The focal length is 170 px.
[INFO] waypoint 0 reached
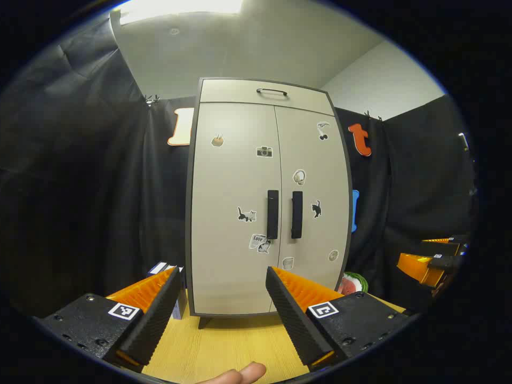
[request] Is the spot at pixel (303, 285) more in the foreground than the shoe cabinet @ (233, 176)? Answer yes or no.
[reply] yes
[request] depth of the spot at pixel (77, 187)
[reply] 0.323 m
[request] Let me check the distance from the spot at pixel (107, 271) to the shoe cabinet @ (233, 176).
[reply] 0.712 m
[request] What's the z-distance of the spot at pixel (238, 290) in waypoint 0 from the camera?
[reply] 0.436 m
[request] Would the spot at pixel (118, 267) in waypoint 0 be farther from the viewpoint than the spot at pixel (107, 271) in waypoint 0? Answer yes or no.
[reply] yes
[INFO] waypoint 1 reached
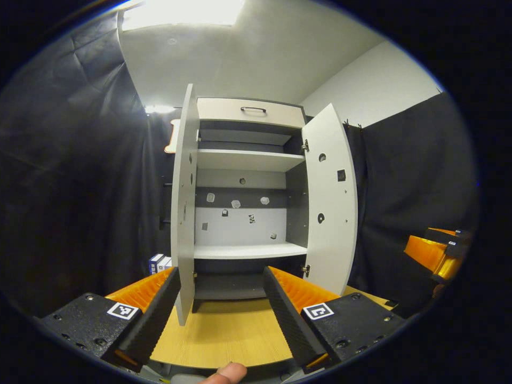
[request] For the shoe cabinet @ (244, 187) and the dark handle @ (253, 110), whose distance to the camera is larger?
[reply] the shoe cabinet
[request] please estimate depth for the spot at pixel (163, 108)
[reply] 1.032 m
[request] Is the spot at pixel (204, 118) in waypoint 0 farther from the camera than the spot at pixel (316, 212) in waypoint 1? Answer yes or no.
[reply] no
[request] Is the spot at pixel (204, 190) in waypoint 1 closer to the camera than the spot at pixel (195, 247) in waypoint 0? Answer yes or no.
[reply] no
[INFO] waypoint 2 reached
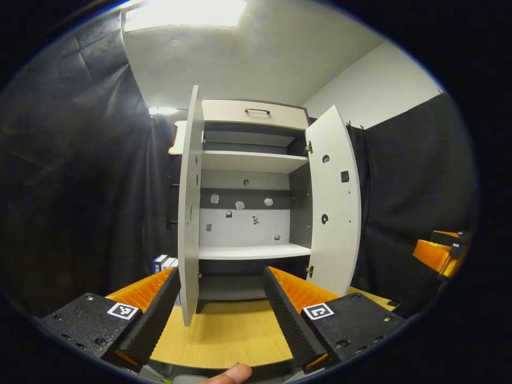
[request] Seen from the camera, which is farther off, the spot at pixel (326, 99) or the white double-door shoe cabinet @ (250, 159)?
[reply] the spot at pixel (326, 99)
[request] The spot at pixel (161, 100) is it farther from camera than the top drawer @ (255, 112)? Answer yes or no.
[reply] yes
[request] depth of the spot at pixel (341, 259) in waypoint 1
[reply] 0.430 m
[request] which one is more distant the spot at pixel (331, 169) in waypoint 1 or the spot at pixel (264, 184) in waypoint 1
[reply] the spot at pixel (264, 184) in waypoint 1
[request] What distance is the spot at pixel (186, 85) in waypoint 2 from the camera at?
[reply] 1.607 m
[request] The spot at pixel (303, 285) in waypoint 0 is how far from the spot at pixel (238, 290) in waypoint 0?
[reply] 0.423 m
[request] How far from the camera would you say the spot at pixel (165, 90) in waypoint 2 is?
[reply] 1.556 m
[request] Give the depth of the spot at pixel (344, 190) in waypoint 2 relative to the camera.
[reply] 0.482 m
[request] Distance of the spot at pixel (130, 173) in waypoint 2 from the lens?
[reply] 0.760 m
